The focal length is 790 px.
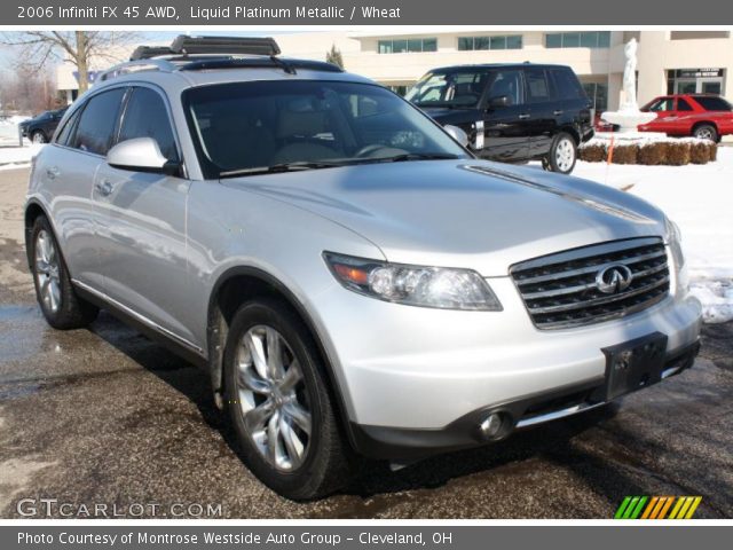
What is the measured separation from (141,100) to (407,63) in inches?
2245

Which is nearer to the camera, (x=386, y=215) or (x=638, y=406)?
(x=386, y=215)

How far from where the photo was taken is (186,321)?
3.89 m

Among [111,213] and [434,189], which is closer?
[434,189]

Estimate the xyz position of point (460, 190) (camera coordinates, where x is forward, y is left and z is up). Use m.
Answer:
(3.54, -0.42, 0.38)

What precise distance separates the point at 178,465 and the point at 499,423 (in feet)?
5.23

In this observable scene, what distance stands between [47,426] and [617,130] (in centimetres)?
2662

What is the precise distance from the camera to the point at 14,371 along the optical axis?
5.05m

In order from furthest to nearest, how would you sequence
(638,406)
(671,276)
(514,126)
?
(514,126) → (638,406) → (671,276)

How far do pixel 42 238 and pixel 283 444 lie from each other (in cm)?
348

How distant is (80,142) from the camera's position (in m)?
5.39

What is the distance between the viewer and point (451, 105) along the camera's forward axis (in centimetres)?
1268

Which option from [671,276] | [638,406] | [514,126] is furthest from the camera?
[514,126]

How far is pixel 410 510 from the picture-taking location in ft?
10.5

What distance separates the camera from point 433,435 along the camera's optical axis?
2.82m

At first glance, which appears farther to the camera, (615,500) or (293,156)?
(293,156)

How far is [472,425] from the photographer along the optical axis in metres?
2.81

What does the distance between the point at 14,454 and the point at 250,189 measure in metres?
1.74

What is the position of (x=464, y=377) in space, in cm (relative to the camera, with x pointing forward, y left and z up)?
(277, -34, -36)

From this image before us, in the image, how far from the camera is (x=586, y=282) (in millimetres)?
3066

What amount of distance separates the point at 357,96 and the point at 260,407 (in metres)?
2.13

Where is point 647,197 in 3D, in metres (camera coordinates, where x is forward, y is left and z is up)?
(12.92, -4.61, 1.27)

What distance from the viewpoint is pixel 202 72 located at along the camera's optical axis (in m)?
4.44
